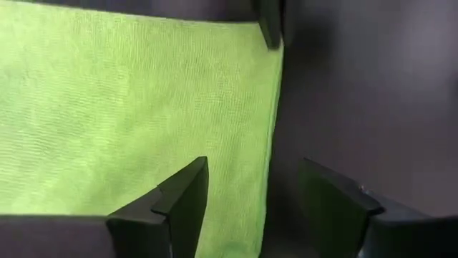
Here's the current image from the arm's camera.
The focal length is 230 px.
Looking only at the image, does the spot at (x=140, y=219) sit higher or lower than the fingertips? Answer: lower
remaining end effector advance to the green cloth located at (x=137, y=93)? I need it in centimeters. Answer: 6.1
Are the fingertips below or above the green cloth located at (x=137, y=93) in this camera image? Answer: below
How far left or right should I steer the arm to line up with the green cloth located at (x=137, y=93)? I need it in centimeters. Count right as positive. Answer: -7.4
